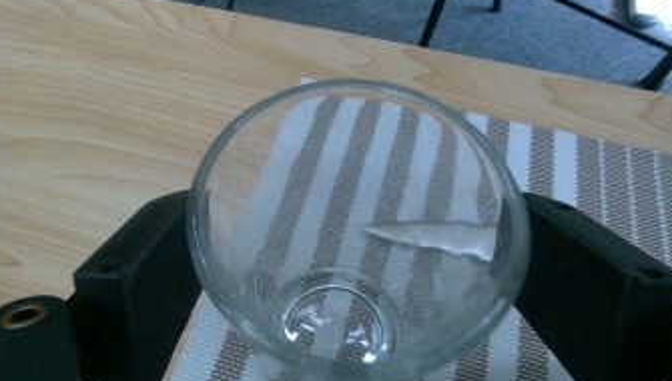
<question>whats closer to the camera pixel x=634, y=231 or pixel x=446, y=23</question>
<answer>Pixel x=634, y=231</answer>
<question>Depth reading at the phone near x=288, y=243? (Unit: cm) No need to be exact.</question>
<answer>I can't tell, because I don't see any phone.</answer>
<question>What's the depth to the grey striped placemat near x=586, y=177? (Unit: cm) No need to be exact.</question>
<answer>About 22 cm</answer>
